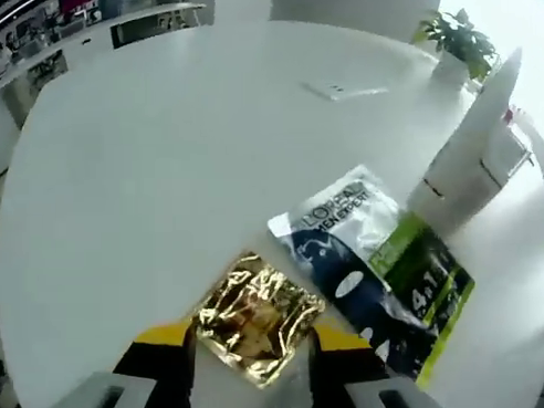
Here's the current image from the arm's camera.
measured depth of pixel (281, 56) = 39 centimetres
line length pixel (247, 257) to pixel (314, 249) = 4 centimetres
which nearer pixel (405, 91) or pixel (382, 254) = pixel (382, 254)
closest between pixel (150, 296) and pixel (314, 249) = pixel (150, 296)
